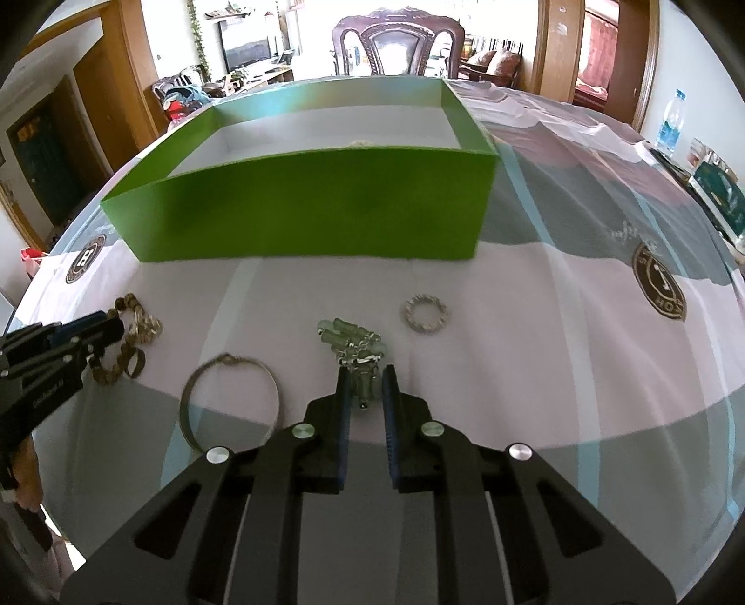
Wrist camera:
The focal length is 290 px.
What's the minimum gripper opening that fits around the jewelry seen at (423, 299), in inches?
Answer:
~1.0 in.
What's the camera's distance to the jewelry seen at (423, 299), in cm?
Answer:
~15.7 cm.
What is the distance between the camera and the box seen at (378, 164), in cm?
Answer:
~12.3 cm.
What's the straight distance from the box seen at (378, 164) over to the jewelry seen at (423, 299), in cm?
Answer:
~7.5 cm.
